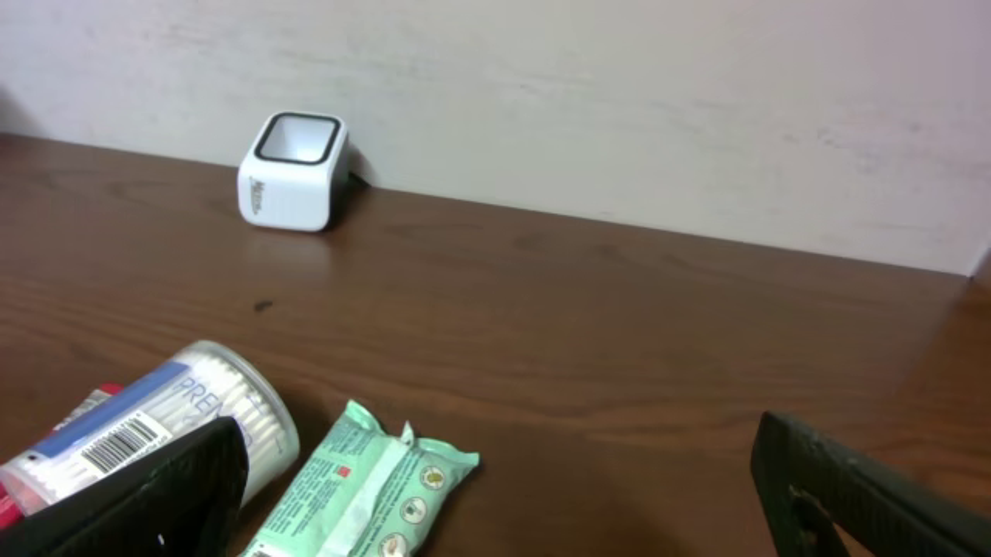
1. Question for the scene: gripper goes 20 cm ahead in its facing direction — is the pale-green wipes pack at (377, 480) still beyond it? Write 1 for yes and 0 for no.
0
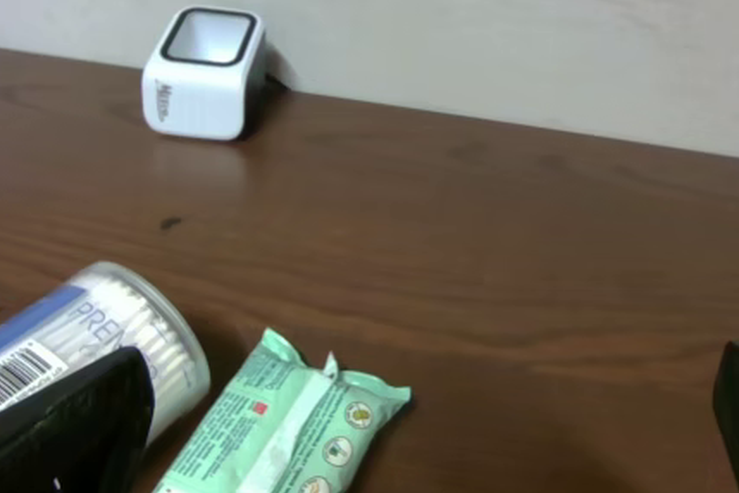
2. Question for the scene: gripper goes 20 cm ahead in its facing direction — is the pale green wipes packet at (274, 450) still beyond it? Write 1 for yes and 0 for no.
0
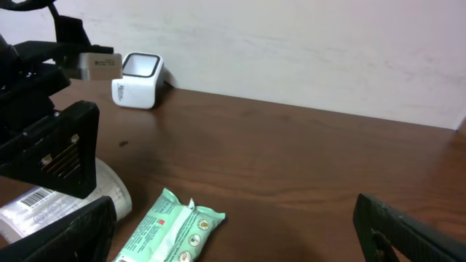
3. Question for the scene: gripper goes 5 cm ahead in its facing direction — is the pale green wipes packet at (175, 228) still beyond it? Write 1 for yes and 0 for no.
1
